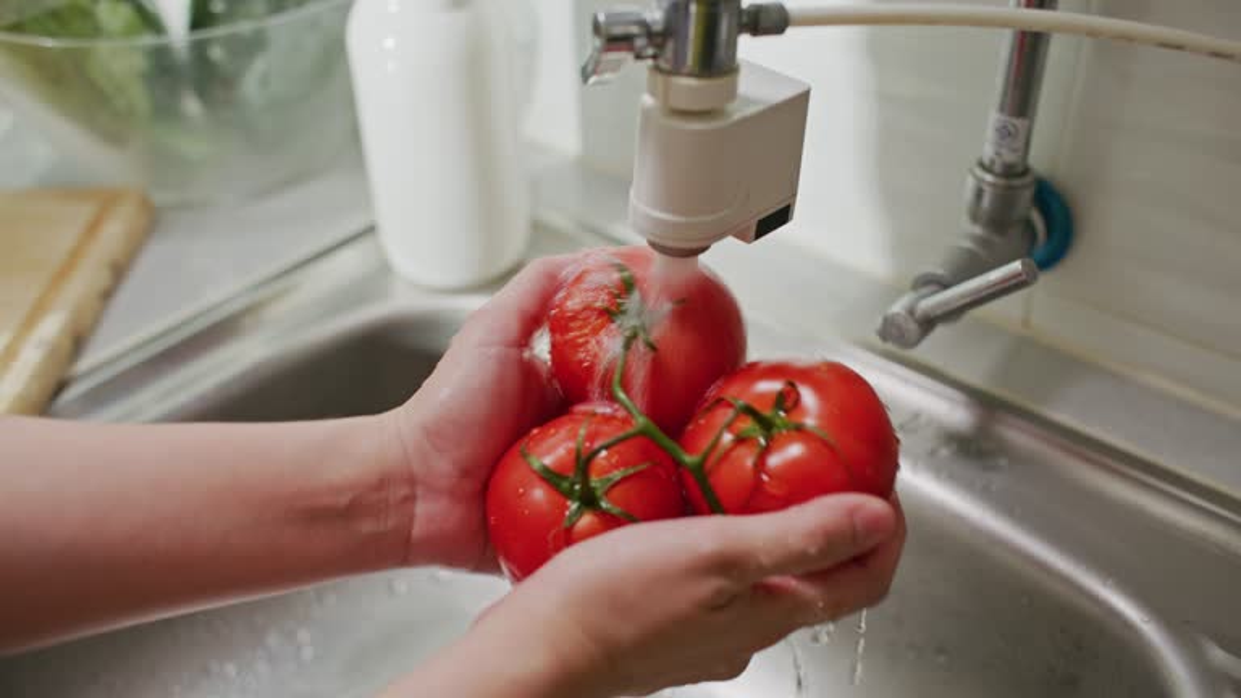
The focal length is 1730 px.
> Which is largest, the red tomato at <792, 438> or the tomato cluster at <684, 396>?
the tomato cluster
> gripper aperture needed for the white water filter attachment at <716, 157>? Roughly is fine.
about 6 cm
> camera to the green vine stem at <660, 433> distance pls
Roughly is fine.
about 61 cm
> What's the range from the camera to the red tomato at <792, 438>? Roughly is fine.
about 60 cm
